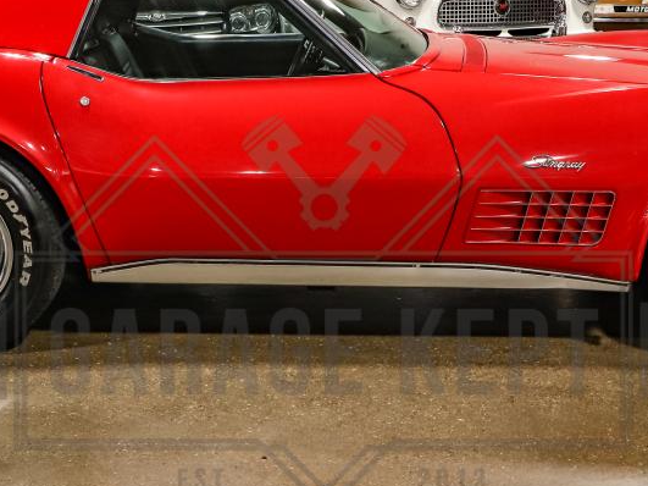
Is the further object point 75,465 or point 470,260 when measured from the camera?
point 470,260

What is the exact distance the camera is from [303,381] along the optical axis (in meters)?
3.90

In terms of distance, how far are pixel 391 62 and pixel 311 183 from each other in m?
0.48

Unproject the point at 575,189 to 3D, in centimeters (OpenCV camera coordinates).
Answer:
(73, -16, 381)

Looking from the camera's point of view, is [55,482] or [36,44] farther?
[36,44]

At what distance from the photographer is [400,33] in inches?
167

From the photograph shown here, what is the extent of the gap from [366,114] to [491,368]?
87 cm

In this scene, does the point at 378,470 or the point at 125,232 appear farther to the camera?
the point at 125,232

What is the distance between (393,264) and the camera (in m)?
3.93

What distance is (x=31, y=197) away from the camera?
154 inches

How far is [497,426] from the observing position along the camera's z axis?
3.57 m

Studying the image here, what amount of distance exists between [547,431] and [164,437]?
3.38 ft

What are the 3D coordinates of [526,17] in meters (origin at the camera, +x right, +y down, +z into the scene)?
(1.27, -1.42, 8.16)

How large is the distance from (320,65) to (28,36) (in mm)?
899

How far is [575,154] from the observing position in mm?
3783

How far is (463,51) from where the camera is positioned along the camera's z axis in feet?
13.8

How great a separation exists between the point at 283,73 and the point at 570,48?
0.99m

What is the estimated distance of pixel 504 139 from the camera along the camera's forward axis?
3793 mm

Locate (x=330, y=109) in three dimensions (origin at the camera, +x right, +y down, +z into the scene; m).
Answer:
(0.02, -0.39, 3.84)

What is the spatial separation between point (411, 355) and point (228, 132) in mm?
919

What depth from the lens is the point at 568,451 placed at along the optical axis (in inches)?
135
